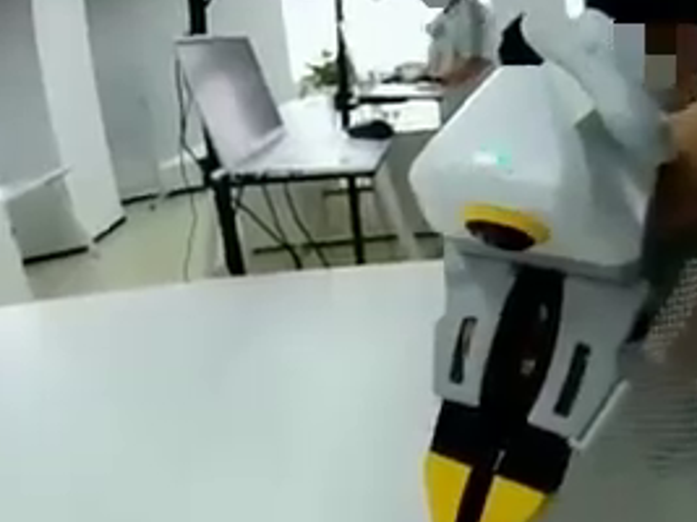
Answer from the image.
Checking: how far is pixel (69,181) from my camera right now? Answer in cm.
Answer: About 402.5 cm.
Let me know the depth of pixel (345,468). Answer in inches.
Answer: About 17.2 in.
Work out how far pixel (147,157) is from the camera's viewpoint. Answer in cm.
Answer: About 492.0 cm.
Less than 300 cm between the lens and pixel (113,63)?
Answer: No.
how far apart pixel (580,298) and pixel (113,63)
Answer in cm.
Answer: About 531.4 cm.
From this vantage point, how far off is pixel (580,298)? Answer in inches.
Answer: About 6.5 in.
